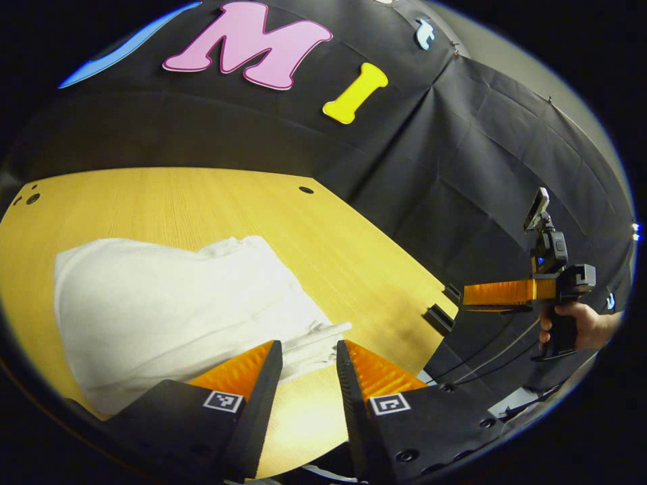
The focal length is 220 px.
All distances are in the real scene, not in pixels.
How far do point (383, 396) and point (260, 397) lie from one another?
55 mm

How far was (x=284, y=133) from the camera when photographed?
597mm

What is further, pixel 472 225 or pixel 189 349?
pixel 472 225

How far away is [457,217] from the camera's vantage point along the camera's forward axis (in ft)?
2.819

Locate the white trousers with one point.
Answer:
[165, 304]

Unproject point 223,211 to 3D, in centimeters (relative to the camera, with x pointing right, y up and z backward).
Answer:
(-21.3, 7.5, -42.1)

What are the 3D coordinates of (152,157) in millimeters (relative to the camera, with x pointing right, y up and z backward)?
(-466, 270, -412)

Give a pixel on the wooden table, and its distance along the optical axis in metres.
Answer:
(205, 202), 0.418 metres

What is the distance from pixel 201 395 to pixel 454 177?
3.609 ft

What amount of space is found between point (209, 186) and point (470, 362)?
142.2cm

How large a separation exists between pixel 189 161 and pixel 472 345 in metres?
1.464

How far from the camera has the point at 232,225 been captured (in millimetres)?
399

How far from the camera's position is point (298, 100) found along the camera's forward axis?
0.511 meters

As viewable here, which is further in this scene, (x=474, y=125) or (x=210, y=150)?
(x=474, y=125)

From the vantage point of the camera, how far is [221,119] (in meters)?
0.435

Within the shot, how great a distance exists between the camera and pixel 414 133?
0.843 m

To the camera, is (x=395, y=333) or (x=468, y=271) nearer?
(x=395, y=333)

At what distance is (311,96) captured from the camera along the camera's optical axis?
20.41 inches

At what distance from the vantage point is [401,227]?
3.325 feet
